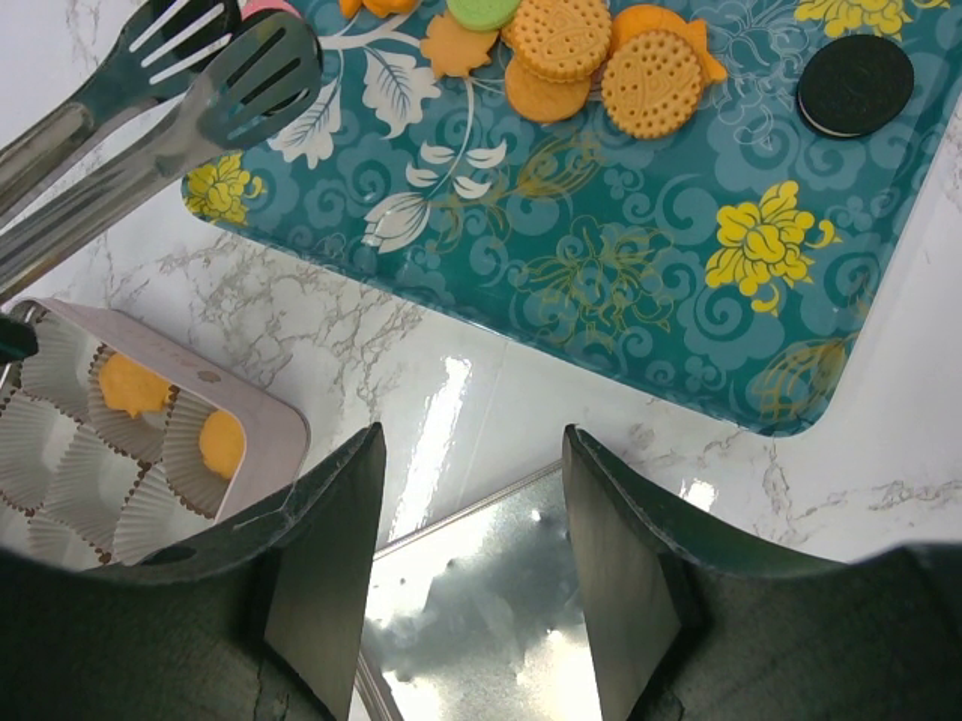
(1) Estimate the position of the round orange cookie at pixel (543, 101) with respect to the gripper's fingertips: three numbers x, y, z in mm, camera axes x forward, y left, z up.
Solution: (145, -35, 152)
